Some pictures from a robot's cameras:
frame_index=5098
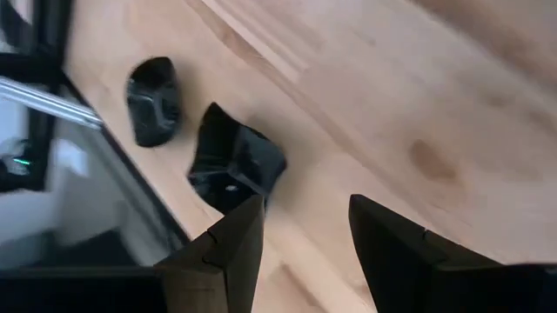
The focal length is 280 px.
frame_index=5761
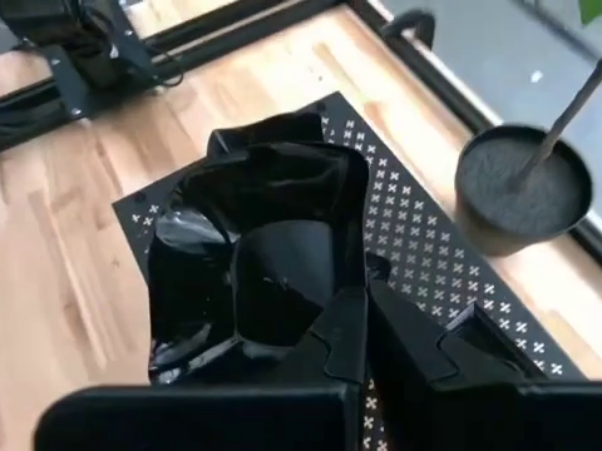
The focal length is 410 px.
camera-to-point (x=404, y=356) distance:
67 mm
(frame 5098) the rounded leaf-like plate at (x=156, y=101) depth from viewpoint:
292 mm
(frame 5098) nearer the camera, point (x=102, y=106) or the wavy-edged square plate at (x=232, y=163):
the wavy-edged square plate at (x=232, y=163)
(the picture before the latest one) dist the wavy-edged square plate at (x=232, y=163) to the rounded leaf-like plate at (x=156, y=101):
127 mm
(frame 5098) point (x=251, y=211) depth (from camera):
87 mm
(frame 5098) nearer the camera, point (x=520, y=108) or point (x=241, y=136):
point (x=520, y=108)
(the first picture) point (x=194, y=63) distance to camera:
275 mm
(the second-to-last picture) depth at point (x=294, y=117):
229 mm
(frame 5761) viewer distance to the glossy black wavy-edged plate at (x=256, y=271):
167 mm
